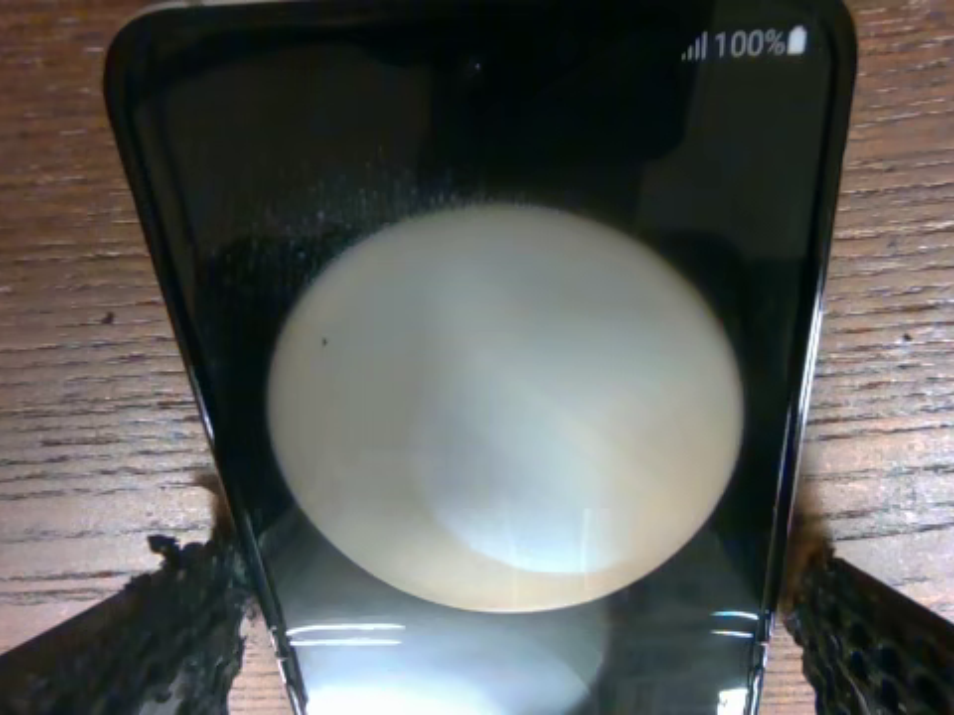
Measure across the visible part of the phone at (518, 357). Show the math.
Real span ≈ 7.5 cm
Edge pixels: (185, 357), (813, 357)
Span in pixels = 813 - 185 = 628 px
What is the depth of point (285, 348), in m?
0.074
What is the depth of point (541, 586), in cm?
8.7
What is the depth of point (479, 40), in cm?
6.2
